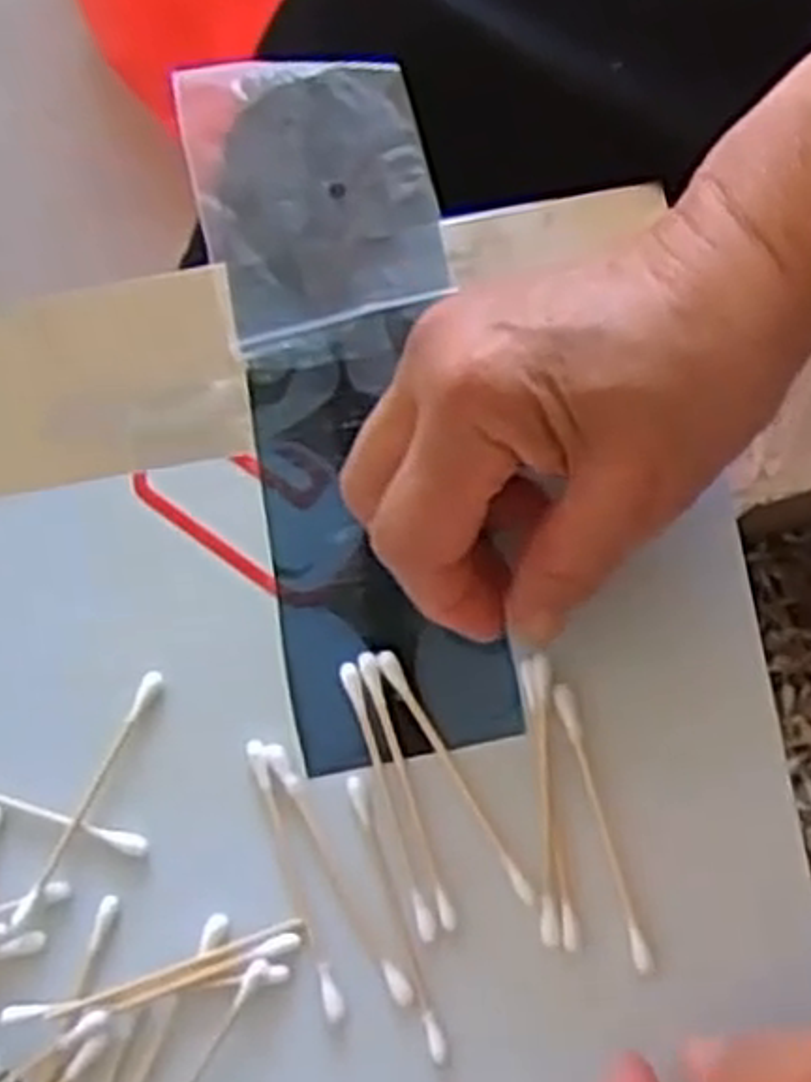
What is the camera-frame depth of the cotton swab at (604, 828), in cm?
34.2
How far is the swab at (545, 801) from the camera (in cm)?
34.4
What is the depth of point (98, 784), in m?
0.350
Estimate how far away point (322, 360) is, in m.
0.367
